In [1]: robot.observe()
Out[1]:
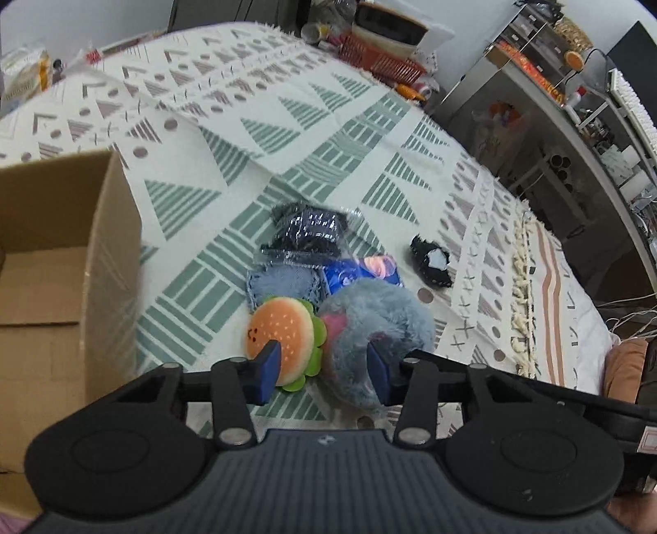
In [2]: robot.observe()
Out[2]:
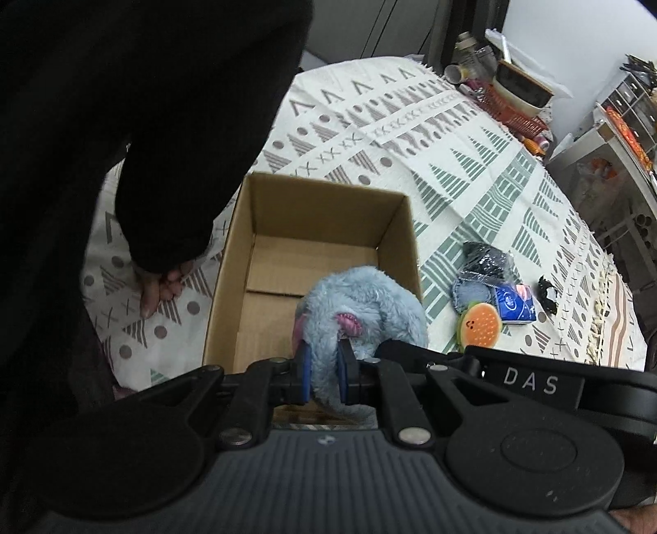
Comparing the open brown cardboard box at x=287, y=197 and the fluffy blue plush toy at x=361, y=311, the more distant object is the open brown cardboard box.
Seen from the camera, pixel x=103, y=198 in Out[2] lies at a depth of 30.1 cm.
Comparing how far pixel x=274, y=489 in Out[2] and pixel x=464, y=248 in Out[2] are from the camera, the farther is pixel x=464, y=248 in Out[2].
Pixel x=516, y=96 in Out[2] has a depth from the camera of 52.8 cm.
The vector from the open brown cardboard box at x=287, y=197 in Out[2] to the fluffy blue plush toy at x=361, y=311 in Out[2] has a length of 17.2 cm.
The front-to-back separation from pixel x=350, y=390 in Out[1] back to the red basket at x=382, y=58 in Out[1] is 33.1 cm.
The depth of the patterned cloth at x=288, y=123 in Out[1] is 35.6 cm.
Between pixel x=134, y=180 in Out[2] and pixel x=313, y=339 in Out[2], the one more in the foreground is pixel x=313, y=339 in Out[2].
